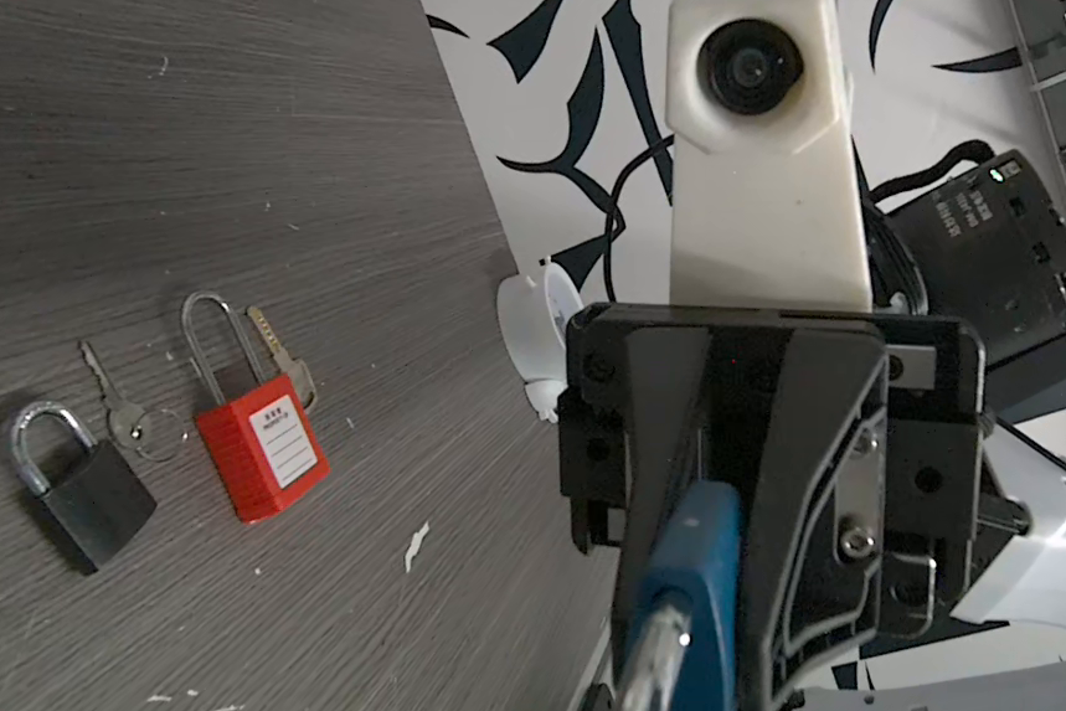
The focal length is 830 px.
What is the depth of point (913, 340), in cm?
19.7
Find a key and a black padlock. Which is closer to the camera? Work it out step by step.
Key: pixel (276, 345), depth ≈ 38.3 cm
Black padlock: pixel (93, 500), depth ≈ 26.4 cm
Depths: 26.4 < 38.3
Closer: black padlock
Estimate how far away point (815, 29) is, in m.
0.160
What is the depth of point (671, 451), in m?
0.165
